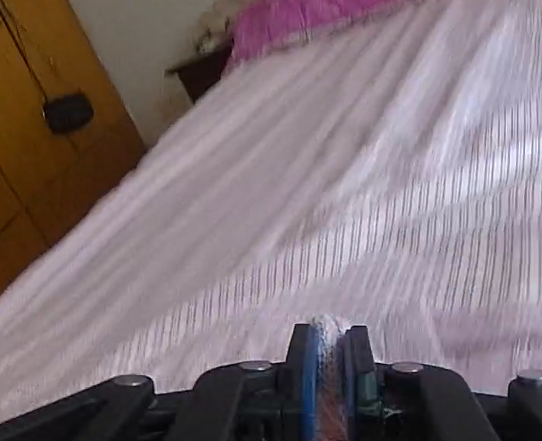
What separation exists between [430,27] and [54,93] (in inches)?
74.82

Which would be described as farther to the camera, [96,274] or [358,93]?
[358,93]

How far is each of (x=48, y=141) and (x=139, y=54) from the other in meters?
0.60

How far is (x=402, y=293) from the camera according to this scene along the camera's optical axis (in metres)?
0.38

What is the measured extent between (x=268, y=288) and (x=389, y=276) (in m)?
0.10

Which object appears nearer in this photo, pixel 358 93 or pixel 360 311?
pixel 360 311

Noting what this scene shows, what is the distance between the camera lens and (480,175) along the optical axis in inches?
17.79

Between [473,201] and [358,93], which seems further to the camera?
[358,93]

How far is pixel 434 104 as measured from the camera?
654mm

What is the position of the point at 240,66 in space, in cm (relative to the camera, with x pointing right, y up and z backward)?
(-8.8, 41.7, -152.2)

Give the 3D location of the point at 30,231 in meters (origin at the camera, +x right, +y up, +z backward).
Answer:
(-0.989, -0.047, -2.206)

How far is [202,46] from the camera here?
2147 millimetres

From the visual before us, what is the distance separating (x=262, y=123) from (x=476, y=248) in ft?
2.16

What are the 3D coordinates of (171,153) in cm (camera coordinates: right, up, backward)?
(-18.5, 12.2, -104.7)

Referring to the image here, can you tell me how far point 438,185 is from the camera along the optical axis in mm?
464

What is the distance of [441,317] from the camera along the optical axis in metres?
0.33

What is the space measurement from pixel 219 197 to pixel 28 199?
1746 millimetres

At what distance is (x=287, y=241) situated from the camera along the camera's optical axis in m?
0.54

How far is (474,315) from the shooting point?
320 millimetres

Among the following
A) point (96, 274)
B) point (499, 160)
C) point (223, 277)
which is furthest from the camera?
point (96, 274)

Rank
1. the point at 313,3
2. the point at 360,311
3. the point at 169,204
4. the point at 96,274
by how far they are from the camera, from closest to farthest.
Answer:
the point at 360,311 → the point at 96,274 → the point at 169,204 → the point at 313,3

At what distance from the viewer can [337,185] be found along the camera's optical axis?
22.65 inches

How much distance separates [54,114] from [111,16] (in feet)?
1.80
